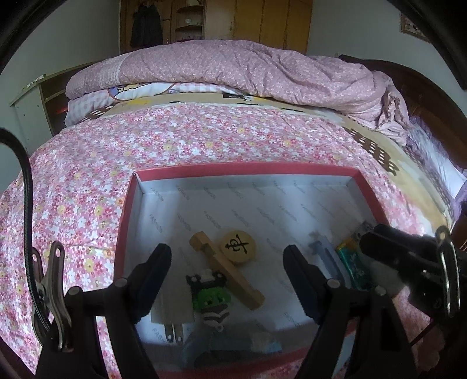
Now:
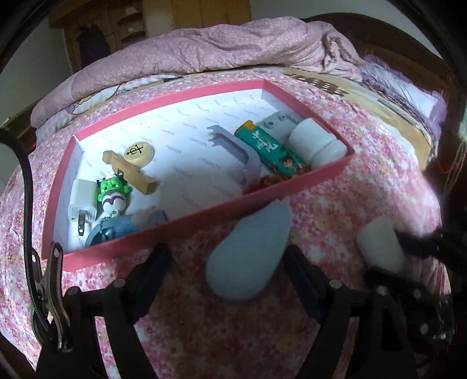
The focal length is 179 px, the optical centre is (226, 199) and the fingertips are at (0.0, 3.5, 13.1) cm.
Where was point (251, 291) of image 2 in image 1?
out of view
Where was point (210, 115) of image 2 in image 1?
[305, 201]
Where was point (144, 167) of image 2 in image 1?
[244, 268]
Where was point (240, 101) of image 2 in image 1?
[330, 185]
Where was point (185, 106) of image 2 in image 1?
[281, 179]
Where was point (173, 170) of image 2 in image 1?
[279, 284]
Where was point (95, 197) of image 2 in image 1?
[192, 306]
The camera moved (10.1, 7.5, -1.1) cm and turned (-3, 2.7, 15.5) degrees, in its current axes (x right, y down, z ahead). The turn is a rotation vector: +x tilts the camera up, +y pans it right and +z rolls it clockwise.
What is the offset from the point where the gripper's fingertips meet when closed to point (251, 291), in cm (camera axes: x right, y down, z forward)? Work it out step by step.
In image 1: out of view, so can't triangulate
Depth by eye ≈ 9.6 cm
Right of the camera ≈ 1.5 cm
Down from the camera ≈ 5.5 cm
From the fingertips = (right, down, depth) − fingertips = (1.5, 5.5, 9.6) − (0.0, 3.5, 13.1) = (1.5, 2.0, -3.5) cm
Between the fingers? maybe
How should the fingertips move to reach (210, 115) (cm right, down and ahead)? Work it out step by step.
In image 1: (305, 201)
Lens distortion: too large to triangulate
Depth by eye ≈ 20.6 cm
Right of the camera ≈ -2.0 cm
Down from the camera ≈ -10.4 cm
From the fingertips = (right, down, depth) − fingertips = (-2.0, -10.4, 20.6) − (0.0, 3.5, 13.1) = (-2.0, -13.9, 7.5) cm
Between the fingers? no
